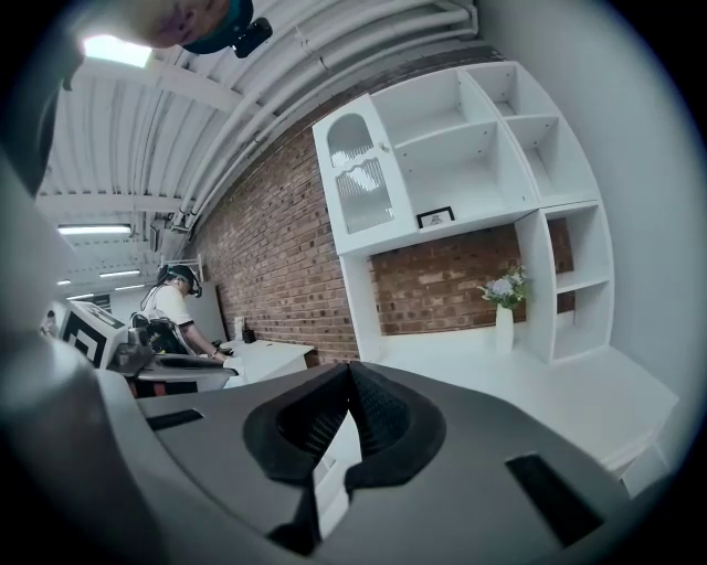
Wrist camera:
farther item, the spot at pixel (262,135) vs the spot at pixel (447,246): the spot at pixel (262,135)
farther item, the spot at pixel (350,151) vs the spot at pixel (239,301): the spot at pixel (239,301)
farther item, the spot at pixel (320,294) vs the spot at pixel (493,208): the spot at pixel (320,294)
the spot at pixel (439,365) distance from viewpoint: 57.0 centimeters
